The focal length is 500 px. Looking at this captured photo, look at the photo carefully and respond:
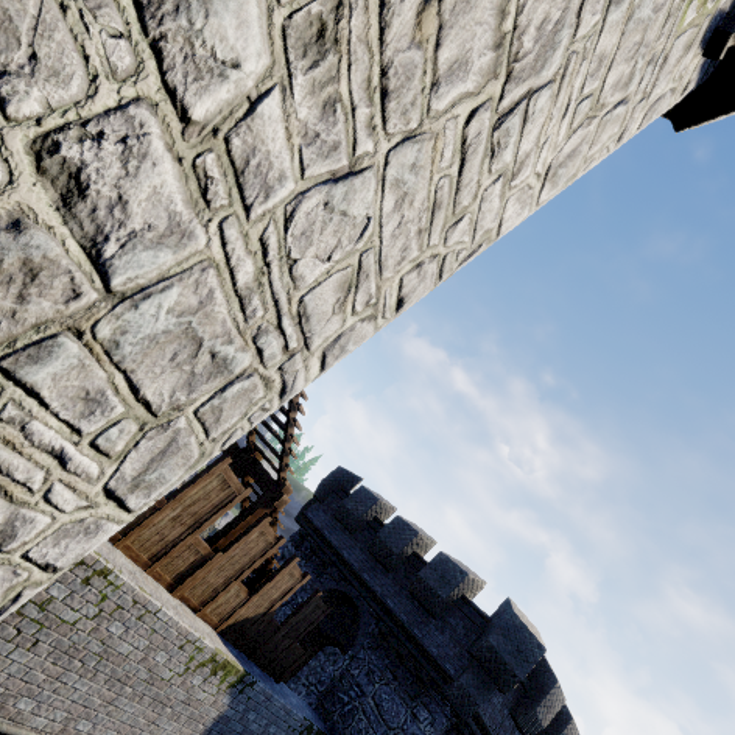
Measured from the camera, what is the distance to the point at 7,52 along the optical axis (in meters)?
1.48

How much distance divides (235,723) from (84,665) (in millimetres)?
5487

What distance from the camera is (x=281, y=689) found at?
13582mm

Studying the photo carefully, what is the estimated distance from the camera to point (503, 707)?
16.9 meters

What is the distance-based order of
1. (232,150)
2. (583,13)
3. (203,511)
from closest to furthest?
(232,150) < (583,13) < (203,511)

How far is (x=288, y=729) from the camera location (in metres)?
13.8

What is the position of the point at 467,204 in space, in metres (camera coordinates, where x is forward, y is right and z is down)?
(4.41, 0.86, -1.45)

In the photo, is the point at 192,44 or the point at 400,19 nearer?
the point at 192,44

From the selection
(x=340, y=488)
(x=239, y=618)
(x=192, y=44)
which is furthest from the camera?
(x=340, y=488)

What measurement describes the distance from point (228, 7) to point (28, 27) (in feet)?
2.56

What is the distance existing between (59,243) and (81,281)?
233mm

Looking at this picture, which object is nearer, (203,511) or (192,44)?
(192,44)

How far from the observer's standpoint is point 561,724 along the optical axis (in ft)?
61.4

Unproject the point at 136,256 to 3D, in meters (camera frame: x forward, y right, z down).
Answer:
(2.35, -1.16, -0.56)

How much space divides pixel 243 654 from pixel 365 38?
12.9m

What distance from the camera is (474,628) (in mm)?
17154

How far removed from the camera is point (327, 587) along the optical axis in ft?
67.5

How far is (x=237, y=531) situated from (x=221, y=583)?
1033 mm

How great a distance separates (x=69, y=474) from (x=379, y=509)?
19957mm

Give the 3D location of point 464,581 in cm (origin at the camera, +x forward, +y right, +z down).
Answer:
(1808, 316, 719)

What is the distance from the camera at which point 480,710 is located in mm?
16082

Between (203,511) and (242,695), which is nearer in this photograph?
(203,511)

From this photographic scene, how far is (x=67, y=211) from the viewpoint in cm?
196
